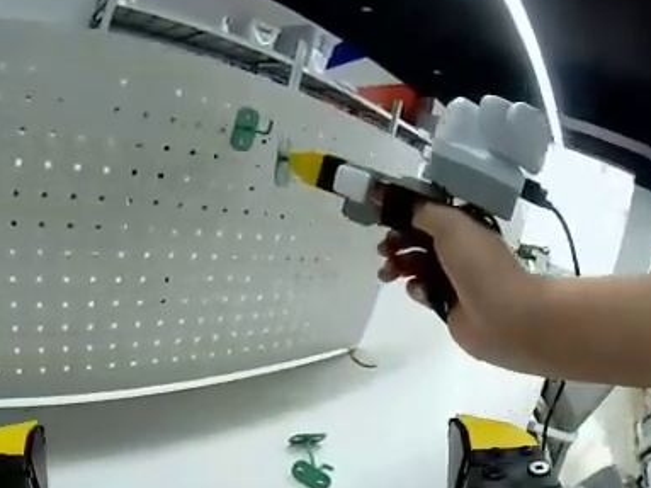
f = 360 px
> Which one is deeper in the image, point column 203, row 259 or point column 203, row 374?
point column 203, row 374
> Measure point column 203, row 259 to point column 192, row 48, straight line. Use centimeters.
285.3 cm
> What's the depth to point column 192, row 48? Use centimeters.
251.2 cm
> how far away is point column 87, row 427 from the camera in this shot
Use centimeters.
27.3 cm
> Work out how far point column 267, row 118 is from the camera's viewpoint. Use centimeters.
35.3 cm
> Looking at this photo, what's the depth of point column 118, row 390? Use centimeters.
33.2 cm
